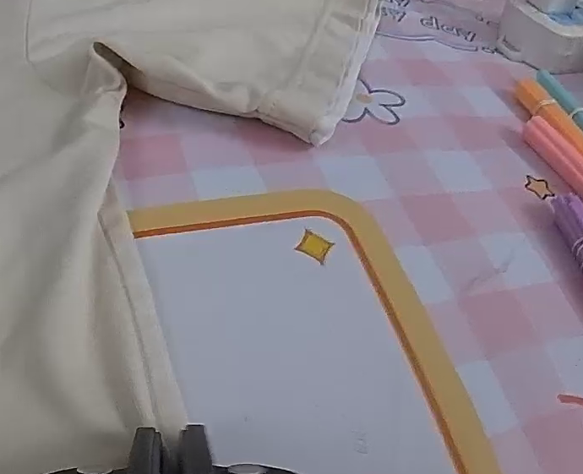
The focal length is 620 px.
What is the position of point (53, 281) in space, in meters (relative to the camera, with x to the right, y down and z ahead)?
(-0.074, 0.013, 0.186)

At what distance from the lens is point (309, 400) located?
0.180 meters

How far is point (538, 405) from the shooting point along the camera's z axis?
19.5 centimetres

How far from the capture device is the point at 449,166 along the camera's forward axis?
0.897 feet

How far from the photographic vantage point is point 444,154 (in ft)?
0.916

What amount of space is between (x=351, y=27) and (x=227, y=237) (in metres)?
0.181

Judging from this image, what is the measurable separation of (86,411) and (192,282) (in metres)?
0.059

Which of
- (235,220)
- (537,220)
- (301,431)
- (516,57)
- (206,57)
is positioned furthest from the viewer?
(516,57)

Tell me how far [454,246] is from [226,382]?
0.108 meters

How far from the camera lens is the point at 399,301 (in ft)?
0.700

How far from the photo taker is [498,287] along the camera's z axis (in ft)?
0.748

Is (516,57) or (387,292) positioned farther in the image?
(516,57)

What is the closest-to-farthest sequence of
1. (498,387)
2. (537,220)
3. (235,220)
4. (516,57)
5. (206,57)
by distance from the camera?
(498,387) → (235,220) → (537,220) → (206,57) → (516,57)

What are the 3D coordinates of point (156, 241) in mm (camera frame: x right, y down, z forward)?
(-46, 1, 213)

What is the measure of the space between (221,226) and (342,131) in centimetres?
8.3

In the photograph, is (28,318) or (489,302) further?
(489,302)

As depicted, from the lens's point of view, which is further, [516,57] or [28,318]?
[516,57]

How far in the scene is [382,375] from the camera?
0.191 m

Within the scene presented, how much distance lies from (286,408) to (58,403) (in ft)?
0.212

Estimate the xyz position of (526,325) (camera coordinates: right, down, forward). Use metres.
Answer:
(0.087, 0.030, 0.218)

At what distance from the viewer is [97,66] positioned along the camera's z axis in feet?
0.846

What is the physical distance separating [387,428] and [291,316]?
48mm

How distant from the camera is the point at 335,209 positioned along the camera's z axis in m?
0.240
